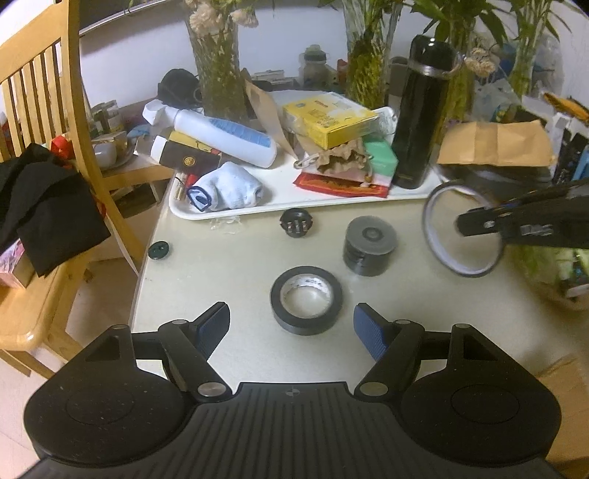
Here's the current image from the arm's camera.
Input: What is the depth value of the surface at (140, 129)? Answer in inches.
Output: About 29.6 inches.
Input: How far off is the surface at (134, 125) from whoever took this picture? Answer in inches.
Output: About 30.5 inches.
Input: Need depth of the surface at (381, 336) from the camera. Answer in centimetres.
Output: About 10.6 centimetres.
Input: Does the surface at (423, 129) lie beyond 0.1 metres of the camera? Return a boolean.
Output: True
